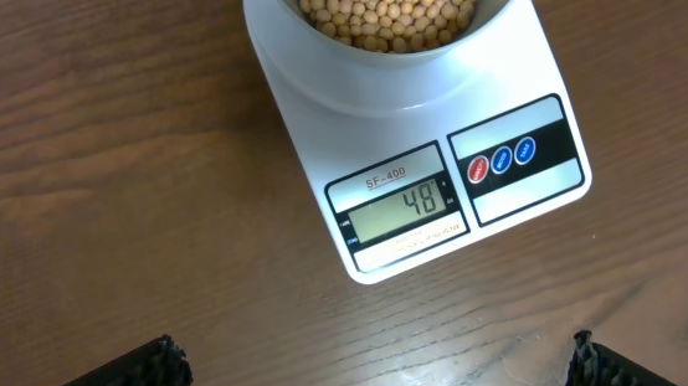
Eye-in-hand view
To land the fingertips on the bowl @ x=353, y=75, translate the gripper 12 millimeters to the left, 51 millimeters up and 142 millimeters forward.
